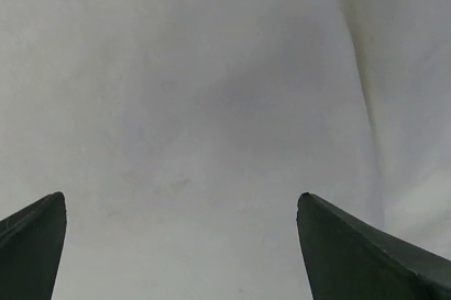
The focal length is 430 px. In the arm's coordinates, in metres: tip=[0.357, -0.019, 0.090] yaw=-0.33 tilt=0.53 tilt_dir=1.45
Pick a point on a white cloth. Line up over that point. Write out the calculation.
White cloth: pixel (155, 52)
Going straight down, the gripper lands at: (201, 133)
Offset right in the image ≈ -0.023 m
Offset up in the image ≈ 0.042 m
Image right, in the arm's axes = (cos(yaw), sin(yaw)) = (cos(-0.33), sin(-0.33)) = (0.946, -0.324)
Image up, in the arm's axes = (-sin(yaw), cos(yaw)) = (0.324, 0.946)
Move = offset right * image right + offset up * image up = -0.023 * (0.946, -0.324) + 0.042 * (0.324, 0.946) = (-0.008, 0.047) m
Target = tip + move = (0.357, -0.019) + (-0.008, 0.047) = (0.349, 0.028) m
Length of the move = sqrt((-0.008)^2 + 0.047^2) = 0.048 m
Lined up before moving (within 0.02 m)? 0.048 >= 0.02, so no
